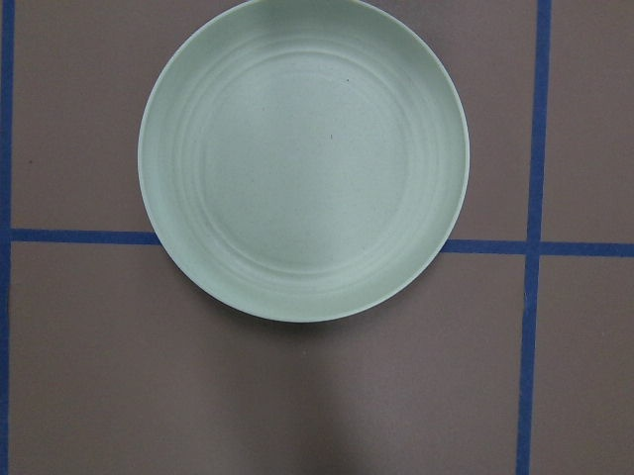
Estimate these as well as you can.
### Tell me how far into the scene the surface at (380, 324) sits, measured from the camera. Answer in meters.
0.350m.

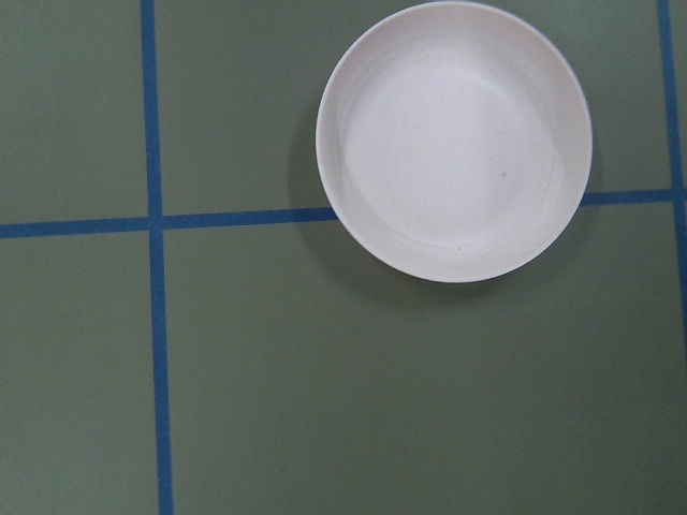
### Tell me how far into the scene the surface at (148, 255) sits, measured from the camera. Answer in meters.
0.359m.

